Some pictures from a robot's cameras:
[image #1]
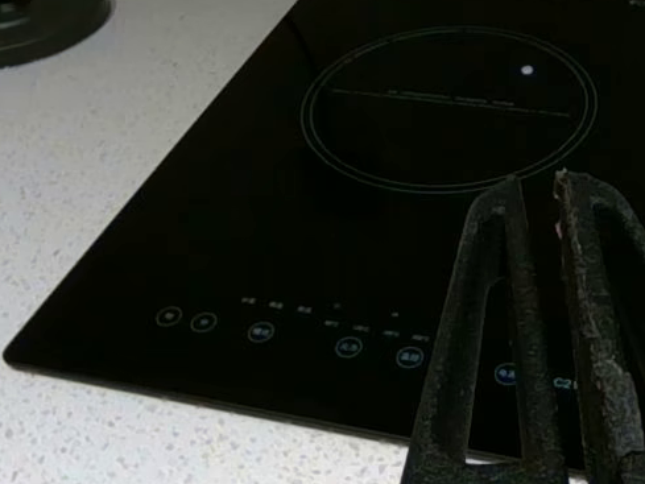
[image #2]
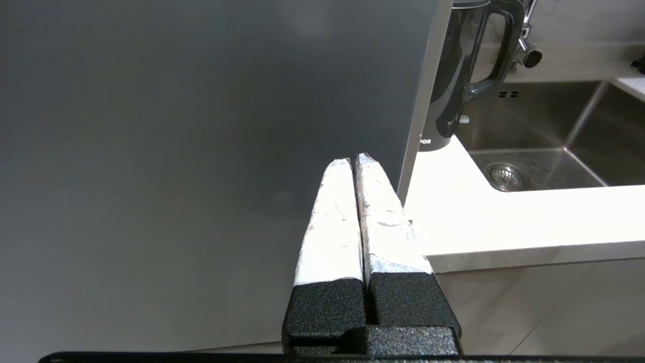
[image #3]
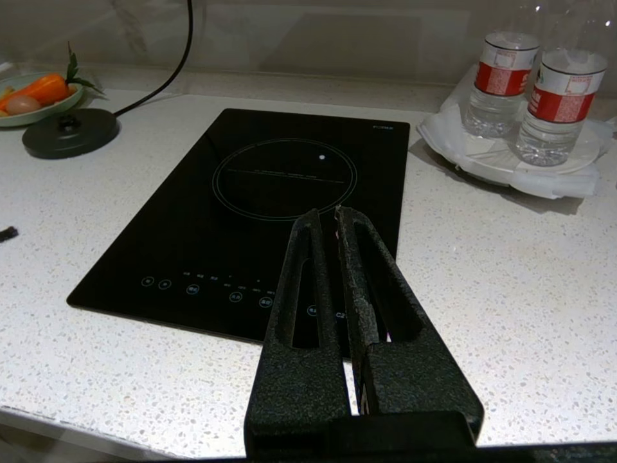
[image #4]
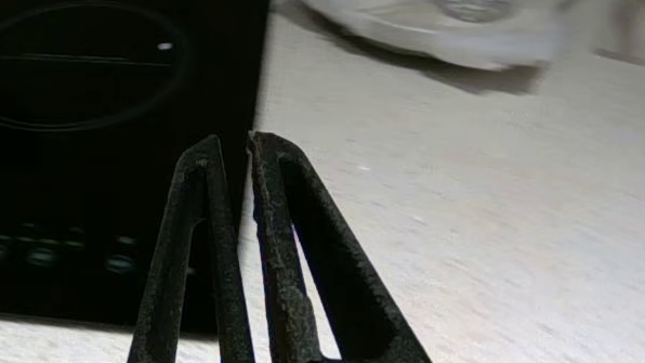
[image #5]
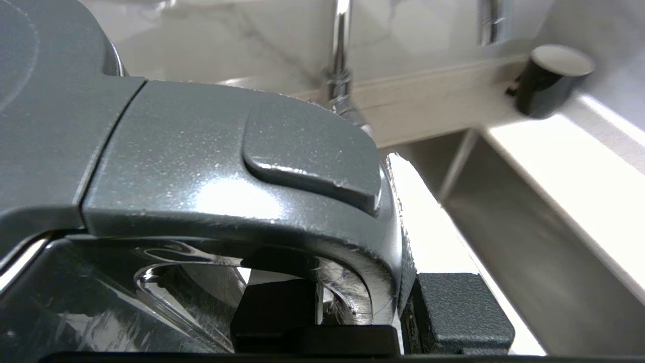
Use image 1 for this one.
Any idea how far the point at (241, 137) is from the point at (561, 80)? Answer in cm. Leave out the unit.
21.3
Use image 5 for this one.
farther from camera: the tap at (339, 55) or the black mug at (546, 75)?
black mug
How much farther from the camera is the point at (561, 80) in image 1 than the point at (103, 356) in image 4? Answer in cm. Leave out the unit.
19.4
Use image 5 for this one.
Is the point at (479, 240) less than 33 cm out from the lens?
No
